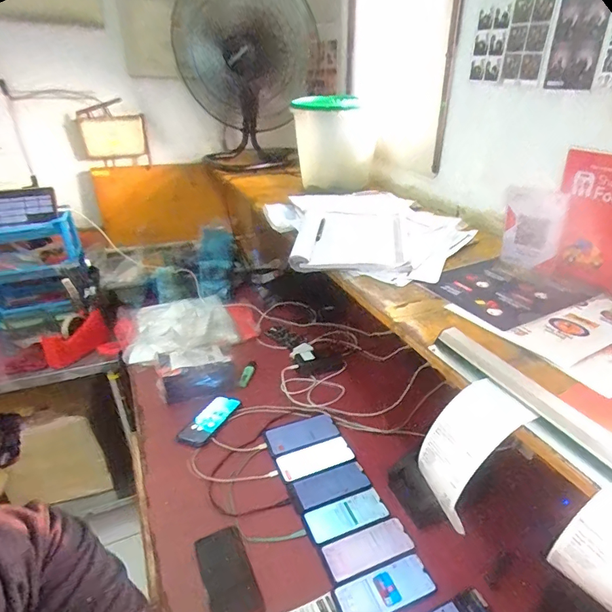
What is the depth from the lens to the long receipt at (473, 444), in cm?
50.2
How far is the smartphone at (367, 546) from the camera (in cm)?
77.7
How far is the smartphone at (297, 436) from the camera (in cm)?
101.2
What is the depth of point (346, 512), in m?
0.82
